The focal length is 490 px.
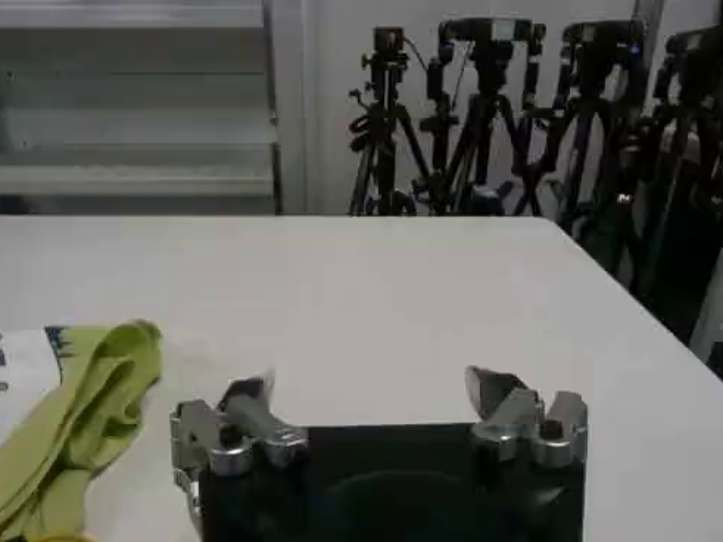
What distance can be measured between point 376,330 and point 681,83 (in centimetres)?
128.7

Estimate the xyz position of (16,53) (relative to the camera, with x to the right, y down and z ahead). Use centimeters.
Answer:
(-99.0, -62.3, 140.4)

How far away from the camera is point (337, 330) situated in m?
0.447

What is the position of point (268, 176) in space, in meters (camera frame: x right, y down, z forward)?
(-0.218, -0.223, 1.154)

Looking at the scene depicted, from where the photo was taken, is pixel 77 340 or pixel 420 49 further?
pixel 420 49

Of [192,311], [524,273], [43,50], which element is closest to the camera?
[192,311]

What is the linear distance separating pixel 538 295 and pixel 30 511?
45.6cm

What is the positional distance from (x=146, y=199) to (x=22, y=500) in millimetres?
1371

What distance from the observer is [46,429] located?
28.7 centimetres

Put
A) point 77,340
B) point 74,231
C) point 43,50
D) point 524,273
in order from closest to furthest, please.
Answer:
1. point 77,340
2. point 524,273
3. point 74,231
4. point 43,50

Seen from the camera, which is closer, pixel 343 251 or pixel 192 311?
pixel 192 311

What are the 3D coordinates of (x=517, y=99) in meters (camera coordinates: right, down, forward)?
(0.471, -0.516, 1.473)

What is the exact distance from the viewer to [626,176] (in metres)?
1.229

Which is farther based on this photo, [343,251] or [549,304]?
[343,251]

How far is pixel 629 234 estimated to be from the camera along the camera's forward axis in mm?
1328

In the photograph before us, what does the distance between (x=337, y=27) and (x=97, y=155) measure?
2.682 feet

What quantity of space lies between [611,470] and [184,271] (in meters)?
0.463

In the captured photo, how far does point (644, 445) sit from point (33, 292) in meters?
0.580

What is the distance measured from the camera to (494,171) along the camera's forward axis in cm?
144.1

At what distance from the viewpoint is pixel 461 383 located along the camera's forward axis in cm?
37.8

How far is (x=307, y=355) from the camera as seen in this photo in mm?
412

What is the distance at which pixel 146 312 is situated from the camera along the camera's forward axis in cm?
47.7

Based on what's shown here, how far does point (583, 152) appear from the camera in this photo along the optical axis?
4.092 ft
